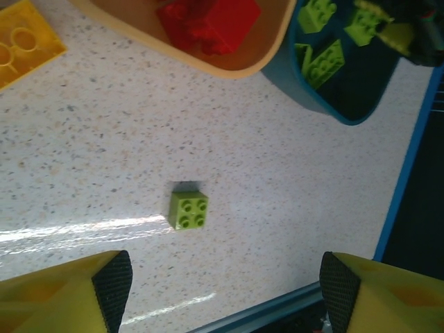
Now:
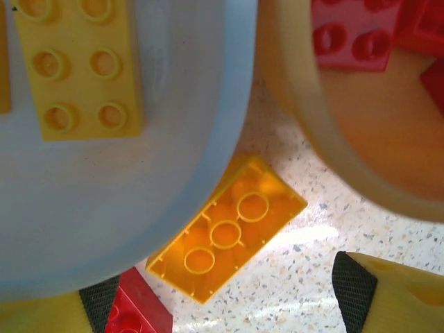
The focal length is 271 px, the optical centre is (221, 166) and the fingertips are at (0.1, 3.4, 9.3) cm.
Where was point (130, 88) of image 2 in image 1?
out of view
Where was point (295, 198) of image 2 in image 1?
[58, 42]
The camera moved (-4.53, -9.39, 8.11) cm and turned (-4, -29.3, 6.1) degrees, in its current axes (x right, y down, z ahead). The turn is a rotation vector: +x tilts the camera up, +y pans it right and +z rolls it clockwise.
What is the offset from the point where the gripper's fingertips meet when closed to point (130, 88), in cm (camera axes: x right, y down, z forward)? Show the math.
Same point in image 1: out of view, so can't triangulate
Estimated depth: about 8.8 cm
Right of the camera = (x - centre x) * depth / focal length = (130 - 221) * 8.8 / 271 = -3.0 cm
Down from the camera = (y - centre y) * depth / focal length = (88 - 166) * 8.8 / 271 = -2.5 cm
Offset = (right, down, depth) - fingertips = (-3.0, -2.5, 8.8) - (0.1, 3.4, 9.3) = (-3.1, -5.9, -0.5) cm
Between the fingers? no
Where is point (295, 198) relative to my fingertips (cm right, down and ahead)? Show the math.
Same point in image 1: (58, 42)
Lens distortion: small
Without the rotation = (58, 42) rotated by (4, 29.3, -6.1) degrees = (199, 49)
Disparity in y = 49 - 198 = -149 px
Pixels from centre = 49 - 166 = -117 px
Depth = (focal length * move down - pixels from centre * move ahead) / disparity = (271 * (-9.39) - (-117) * 8.11) / (-149) = (-2544.69 - (-948.87)) / (-149) = -1595.82 / (-149) = 10.7 cm
Right of the camera = (x - centre x) * depth / focal length = (295 - 221) * 10.7 / 271 = 2.9 cm
Down from the camera = (y - centre y) * depth / focal length = (198 - 166) * 10.7 / 271 = 1.3 cm
Offset = (right, down, depth) - fingertips = (2.9, 1.3, 10.7) - (0.1, 3.4, 9.3) = (2.8, -2.1, 1.4) cm
Between the fingers? no
